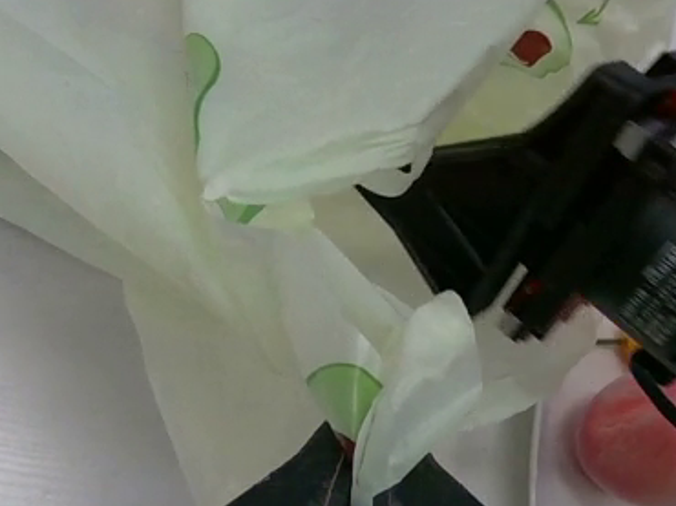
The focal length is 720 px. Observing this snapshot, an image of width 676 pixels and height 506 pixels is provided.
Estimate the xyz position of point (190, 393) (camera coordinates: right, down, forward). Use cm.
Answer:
(-6.2, 6.1, 30.7)

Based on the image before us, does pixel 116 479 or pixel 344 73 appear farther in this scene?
pixel 116 479

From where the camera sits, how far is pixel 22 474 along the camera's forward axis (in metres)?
0.286

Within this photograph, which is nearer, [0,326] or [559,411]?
[0,326]

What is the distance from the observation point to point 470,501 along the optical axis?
0.089 meters

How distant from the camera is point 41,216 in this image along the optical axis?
321 millimetres

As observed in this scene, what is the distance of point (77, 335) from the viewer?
316 mm

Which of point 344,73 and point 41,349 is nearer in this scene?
point 344,73

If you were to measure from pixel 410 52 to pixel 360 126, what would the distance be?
28mm

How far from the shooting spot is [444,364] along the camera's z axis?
0.117m

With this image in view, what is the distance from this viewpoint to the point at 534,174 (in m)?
0.216

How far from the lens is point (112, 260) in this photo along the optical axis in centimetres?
32.6

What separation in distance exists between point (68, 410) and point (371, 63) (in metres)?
0.206

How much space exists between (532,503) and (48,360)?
0.245m

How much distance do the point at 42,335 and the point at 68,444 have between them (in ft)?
0.157

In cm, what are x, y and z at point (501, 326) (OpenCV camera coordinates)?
(5.7, 2.5, 24.1)

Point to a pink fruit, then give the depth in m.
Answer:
(647, 442), 0.347 m

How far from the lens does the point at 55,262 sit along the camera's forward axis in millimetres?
325
